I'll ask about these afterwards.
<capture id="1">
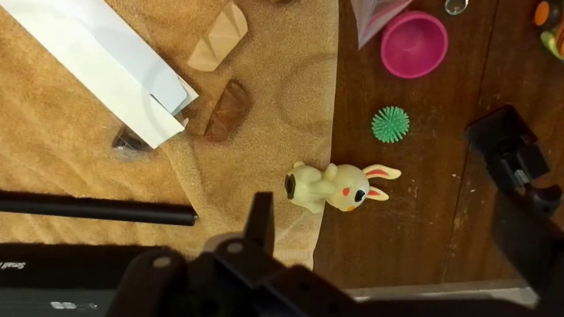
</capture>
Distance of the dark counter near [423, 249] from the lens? about 591 mm
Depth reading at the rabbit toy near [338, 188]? about 457 mm
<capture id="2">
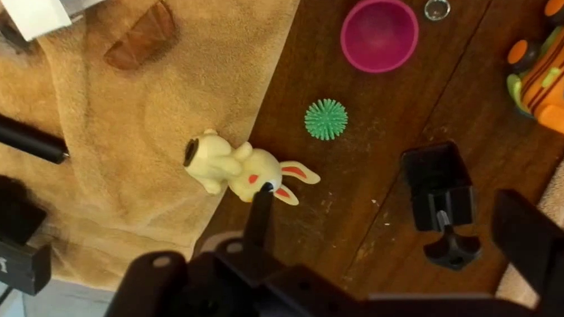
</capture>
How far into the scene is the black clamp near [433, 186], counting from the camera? about 371 mm
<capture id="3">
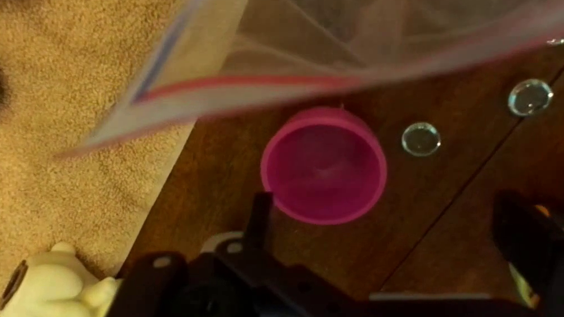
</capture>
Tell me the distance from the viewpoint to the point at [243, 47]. about 195 mm
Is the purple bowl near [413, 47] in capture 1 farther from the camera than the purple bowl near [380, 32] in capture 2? yes
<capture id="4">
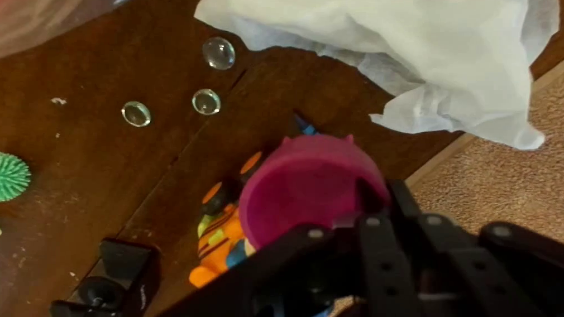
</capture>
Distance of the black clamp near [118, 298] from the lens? about 333 mm
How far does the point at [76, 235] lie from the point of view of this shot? about 387 mm
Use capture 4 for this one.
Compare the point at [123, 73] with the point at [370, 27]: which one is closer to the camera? the point at [370, 27]
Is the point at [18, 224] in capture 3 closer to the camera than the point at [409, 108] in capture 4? no
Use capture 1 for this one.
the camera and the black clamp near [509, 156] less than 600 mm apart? yes
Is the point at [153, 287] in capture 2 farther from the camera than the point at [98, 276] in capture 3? no
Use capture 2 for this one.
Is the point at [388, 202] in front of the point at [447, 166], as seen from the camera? no
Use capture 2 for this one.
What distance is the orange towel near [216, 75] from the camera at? about 375 mm
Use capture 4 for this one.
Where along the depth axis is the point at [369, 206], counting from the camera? about 145 mm
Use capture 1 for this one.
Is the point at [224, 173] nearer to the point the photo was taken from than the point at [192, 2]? no
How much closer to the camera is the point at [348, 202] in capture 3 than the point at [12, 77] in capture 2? 183 mm
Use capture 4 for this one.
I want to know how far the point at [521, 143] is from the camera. about 195 mm
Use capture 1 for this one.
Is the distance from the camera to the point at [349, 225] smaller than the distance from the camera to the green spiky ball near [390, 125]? no
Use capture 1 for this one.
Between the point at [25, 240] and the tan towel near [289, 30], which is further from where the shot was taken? the point at [25, 240]
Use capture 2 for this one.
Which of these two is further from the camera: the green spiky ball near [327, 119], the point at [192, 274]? the green spiky ball near [327, 119]
